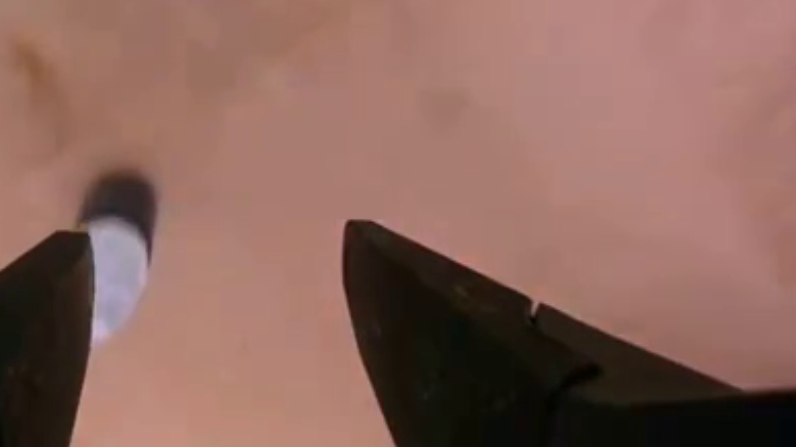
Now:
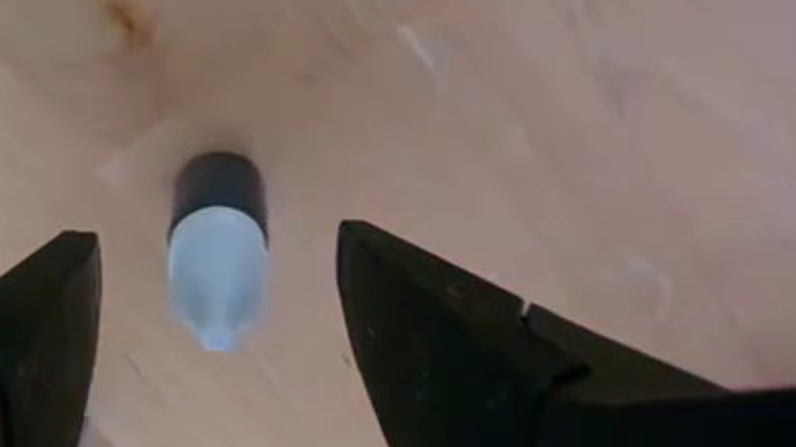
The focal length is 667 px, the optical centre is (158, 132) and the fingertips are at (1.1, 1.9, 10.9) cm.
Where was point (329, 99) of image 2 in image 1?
[211, 124]
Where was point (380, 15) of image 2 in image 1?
[249, 55]
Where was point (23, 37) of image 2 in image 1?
out of view
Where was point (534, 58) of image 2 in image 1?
[379, 86]
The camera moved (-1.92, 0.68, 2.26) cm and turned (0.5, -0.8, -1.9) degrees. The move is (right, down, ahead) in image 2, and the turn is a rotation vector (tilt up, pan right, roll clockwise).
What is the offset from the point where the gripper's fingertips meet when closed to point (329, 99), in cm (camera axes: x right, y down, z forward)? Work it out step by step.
In image 1: (211, 124)
Lens distortion: small
With the camera's turn undone = (211, 124) rotated by (-0.5, 0.8, 1.9) degrees = (221, 132)
Disparity in x = 221 - 329 = -108 px
Pixels from centre = 221 - 158 = 63 px
Depth = (focal length × move right - pixels from centre × move ahead) / disparity = (667 × (-1.92) - 63 × 2.26) / (-108) = (-1280.64 - 142.38) / (-108) = -1423.02 / (-108) = 13.2 cm
Right of the camera = (x - centre x) × depth / focal length = (329 - 158) × 13.2 / 667 = 3.4 cm
Down from the camera = (y - centre y) × depth / focal length = (99 - 132) × 13.2 / 667 = -0.7 cm
From the fingertips = (right, down, depth) - fingertips = (3.4, -0.7, 13.2) - (1.1, 1.9, 10.9) = (2.3, -2.6, 2.3) cm
Would the fingertips close on that exact spot? no
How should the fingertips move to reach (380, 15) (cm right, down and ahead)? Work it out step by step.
In image 1: (249, 55)
Lens distortion: small
With the camera's turn undone = (249, 55) rotated by (-0.5, 0.8, 1.9) degrees = (261, 64)
Disparity in x = 261 - 380 = -119 px
Pixels from centre = 261 - 158 = 103 px
Depth = (focal length × move right - pixels from centre × move ahead) / disparity = (667 × (-1.92) - 103 × 2.26) / (-119) = (-1280.64 - 232.78) / (-119) = -1513.42 / (-119) = 12.7 cm
Right of the camera = (x - centre x) × depth / focal length = (380 - 158) × 12.7 / 667 = 4.2 cm
Down from the camera = (y - centre y) × depth / focal length = (15 - 132) × 12.7 / 667 = -2.2 cm
From the fingertips = (right, down, depth) - fingertips = (4.2, -2.2, 12.7) - (1.1, 1.9, 10.9) = (3.1, -4.1, 1.8) cm
Would the fingertips close on that exact spot? no
